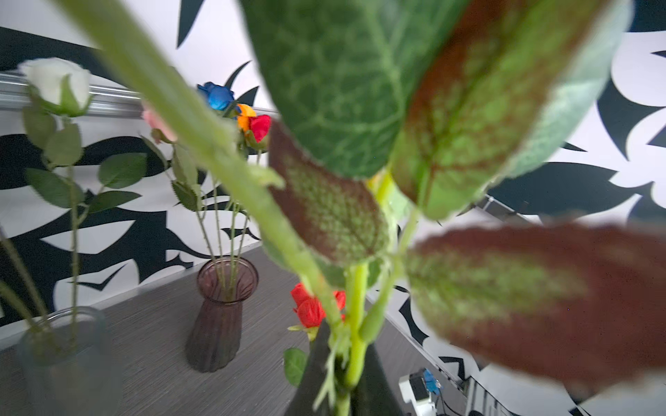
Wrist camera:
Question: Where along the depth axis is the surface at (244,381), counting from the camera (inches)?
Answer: 18.8 in

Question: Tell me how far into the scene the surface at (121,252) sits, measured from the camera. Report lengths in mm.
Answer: 491 mm

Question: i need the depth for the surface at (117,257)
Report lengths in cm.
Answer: 48.9 cm

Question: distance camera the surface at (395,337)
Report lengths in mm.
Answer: 703 mm

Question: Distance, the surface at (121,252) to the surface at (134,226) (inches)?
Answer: 2.5 in

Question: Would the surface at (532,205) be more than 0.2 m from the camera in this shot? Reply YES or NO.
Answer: YES

